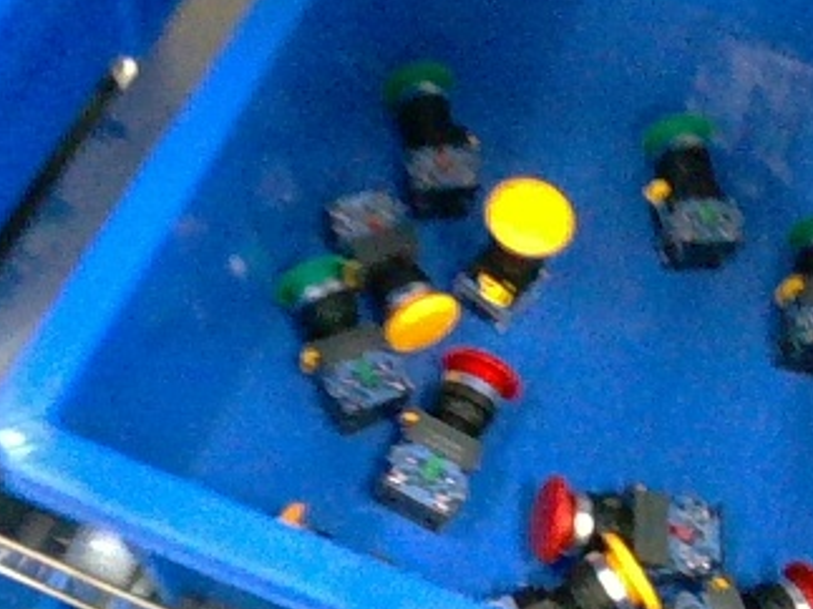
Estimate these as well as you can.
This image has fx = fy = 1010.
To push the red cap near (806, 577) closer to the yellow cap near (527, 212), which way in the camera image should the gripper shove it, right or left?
left
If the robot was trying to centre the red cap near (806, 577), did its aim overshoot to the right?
no
